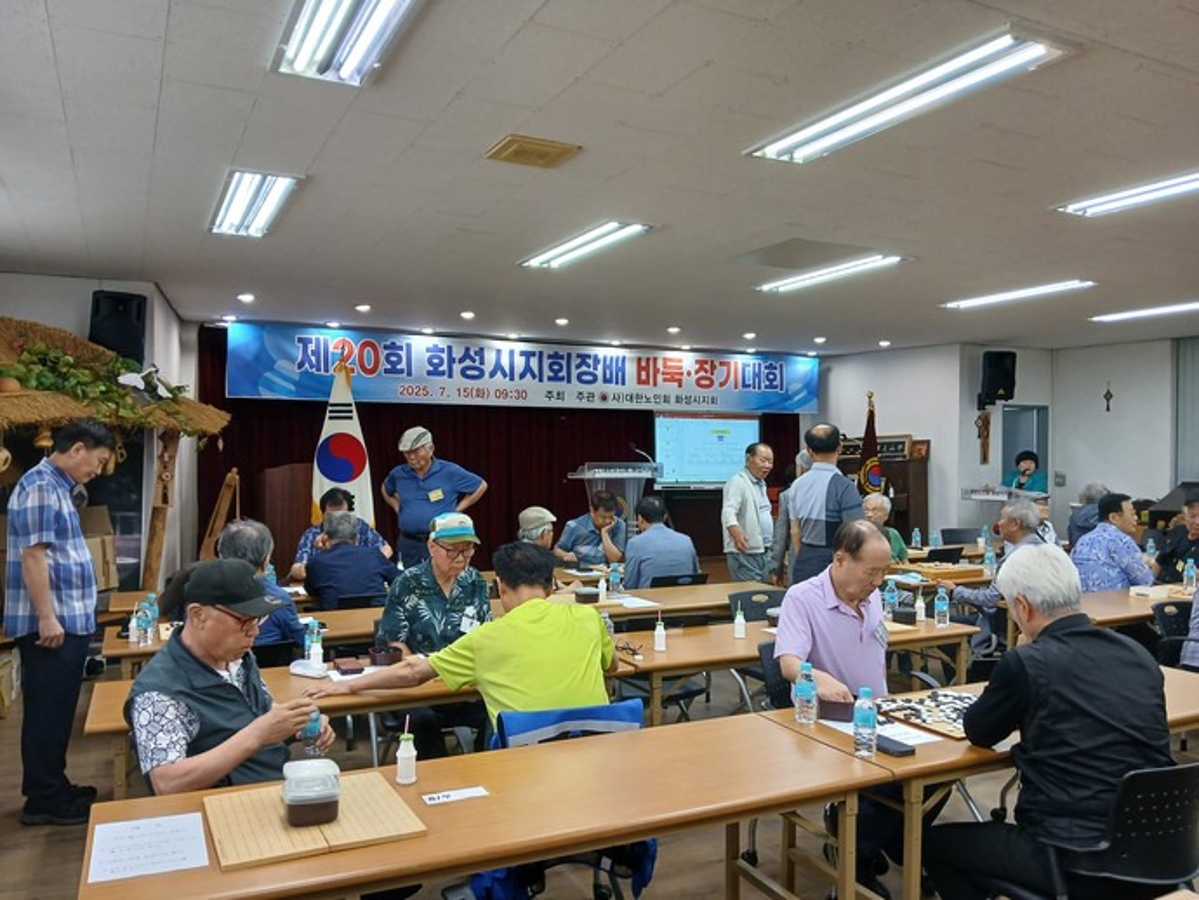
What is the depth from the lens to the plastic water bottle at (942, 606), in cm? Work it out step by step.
Edges: (941, 586), (941, 627)
Real span across the line of sight ≈ 19.8 cm
Span in pixels = 627 - 586 = 41 px
Focal length ≈ 900 px
Depth = focal length * real span / span in pixels = 900 * 19.8 / 41 = 434.6 cm
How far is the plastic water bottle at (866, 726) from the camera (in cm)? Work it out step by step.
Edges: (865, 687), (865, 758)
Real span across the line of sight ≈ 19.2 cm
Span in pixels = 758 - 687 = 71 px
Depth = focal length * real span / span in pixels = 900 * 19.2 / 71 = 243.4 cm
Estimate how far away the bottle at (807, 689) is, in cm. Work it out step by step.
Edges: (801, 662), (809, 723)
Real span across the line of sight ≈ 18.9 cm
Span in pixels = sqrt((809 - 801)^2 + (723 - 662)^2) = 62 px
Depth = focal length * real span / span in pixels = 900 * 18.9 / 62 = 274.4 cm
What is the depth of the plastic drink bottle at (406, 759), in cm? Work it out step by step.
Edges: (406, 732), (406, 785)
Real span across the line of sight ≈ 13.2 cm
Span in pixels = 785 - 732 = 53 px
Depth = focal length * real span / span in pixels = 900 * 13.2 / 53 = 224.2 cm
